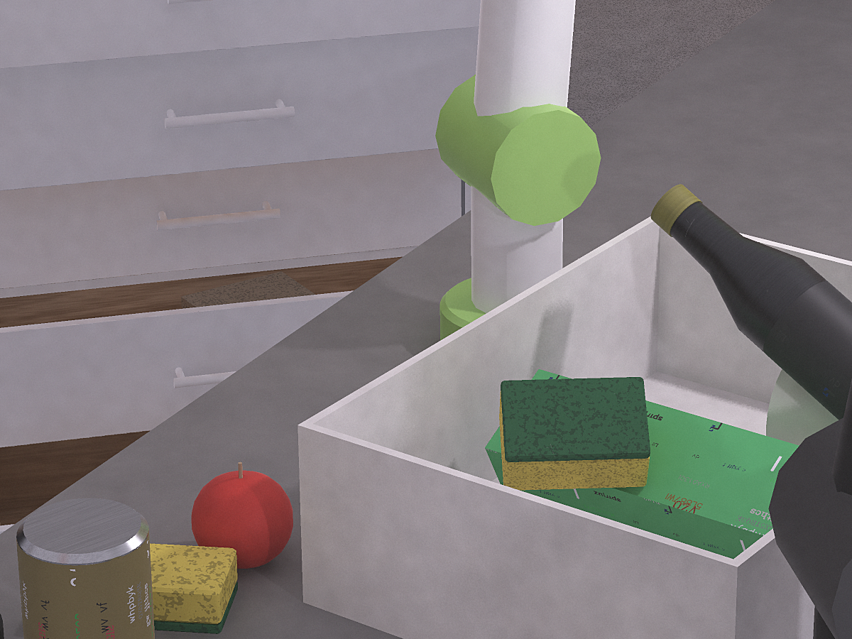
Looking through the camera, the sponge located at [574, 433] is about 1.80 meters away.
Between the bottle located at [769, 298] and the point at [581, 23], the nearer to the camera turns out to be the bottle located at [769, 298].
From the look of it, the point at [706, 571] is 1.64 meters from the camera.
The camera is separated from the point at [310, 409] by 2.08 meters.
From the viewpoint of this photo, the point at [571, 23] is 2.07 meters away.
The distance from the camera to the point at [456, 454] is 1.93 meters.
The point at [515, 623] has a depth from the camera of 1.74 meters.
